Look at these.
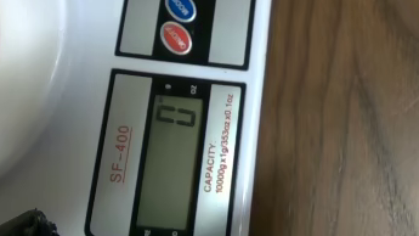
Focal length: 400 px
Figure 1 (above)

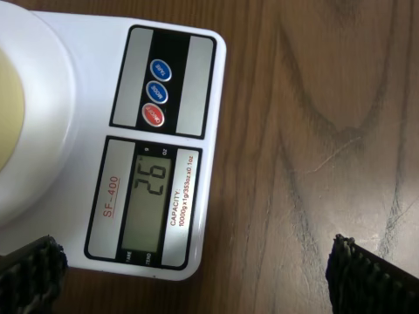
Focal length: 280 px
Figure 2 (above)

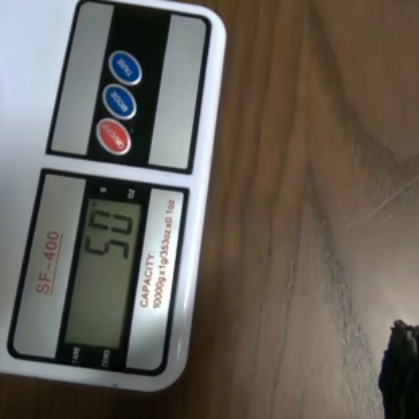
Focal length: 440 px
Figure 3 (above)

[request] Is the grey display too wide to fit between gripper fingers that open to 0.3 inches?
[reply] yep
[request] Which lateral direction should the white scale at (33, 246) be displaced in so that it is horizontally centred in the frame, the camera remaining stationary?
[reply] right
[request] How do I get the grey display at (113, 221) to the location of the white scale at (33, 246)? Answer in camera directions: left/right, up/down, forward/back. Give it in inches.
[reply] 1.1 inches left, 0.4 inches down, 0.1 inches back
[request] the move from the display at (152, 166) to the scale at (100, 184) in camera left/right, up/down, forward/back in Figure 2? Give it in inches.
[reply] 1.1 inches left, 0.4 inches down, 0.1 inches back
